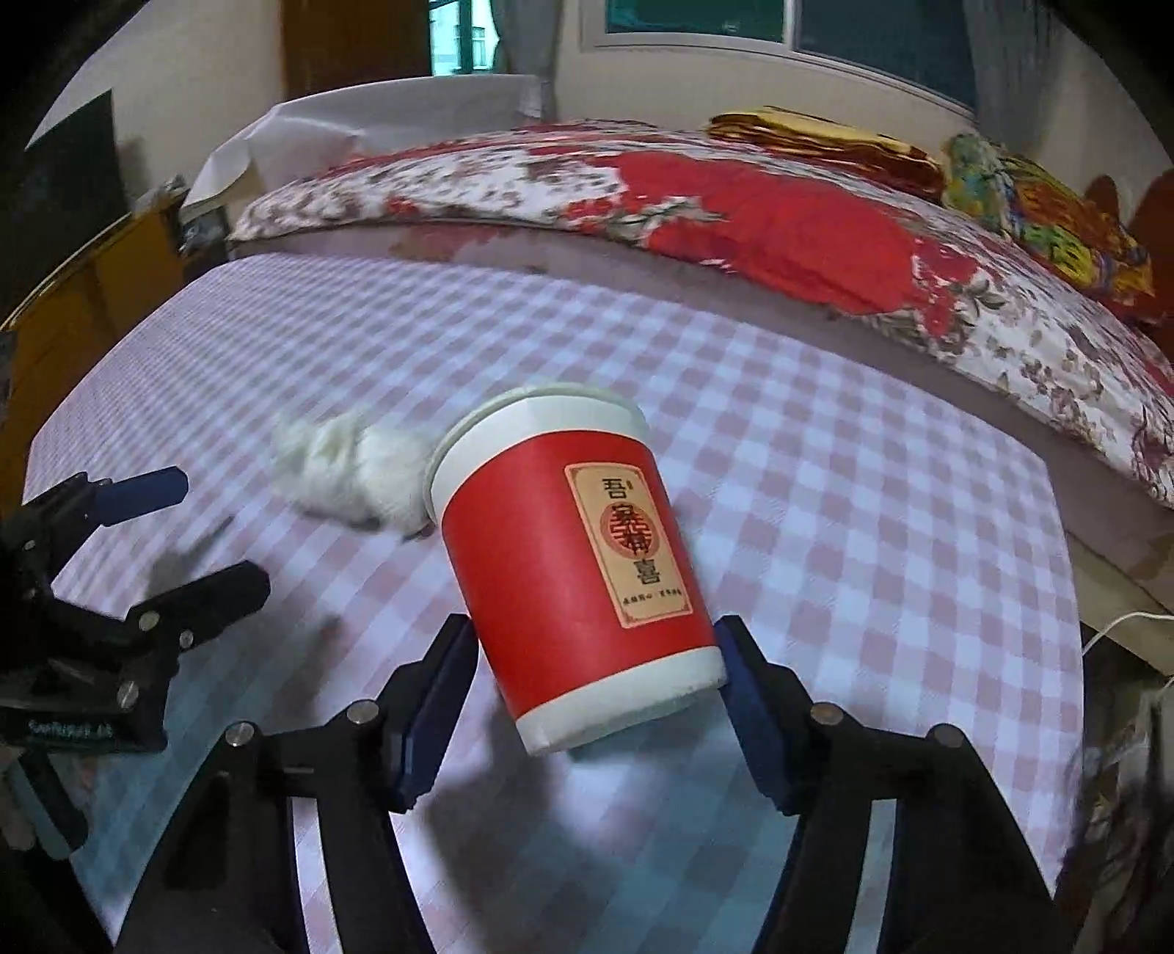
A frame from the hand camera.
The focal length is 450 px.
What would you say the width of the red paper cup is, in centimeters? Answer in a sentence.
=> It measures about 5.8 cm.
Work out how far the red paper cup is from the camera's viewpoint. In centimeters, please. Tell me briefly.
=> Around 9.7 cm.
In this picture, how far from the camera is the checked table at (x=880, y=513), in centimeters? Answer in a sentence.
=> I'd say 17.1 cm.
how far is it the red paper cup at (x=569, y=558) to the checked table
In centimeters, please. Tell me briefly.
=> Close to 15.2 cm.
